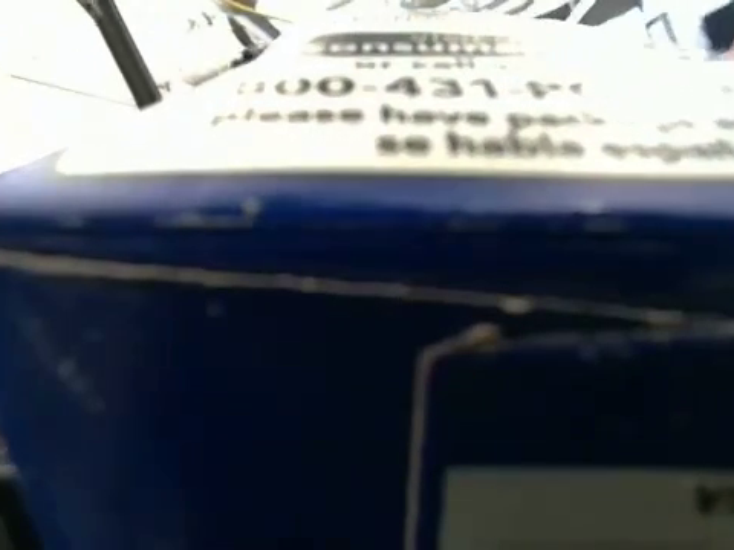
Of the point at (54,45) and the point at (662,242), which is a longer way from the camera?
point at (54,45)
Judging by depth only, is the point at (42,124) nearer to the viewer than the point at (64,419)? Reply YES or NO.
NO
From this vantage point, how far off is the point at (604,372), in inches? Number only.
2
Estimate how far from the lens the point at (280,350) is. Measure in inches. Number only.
2
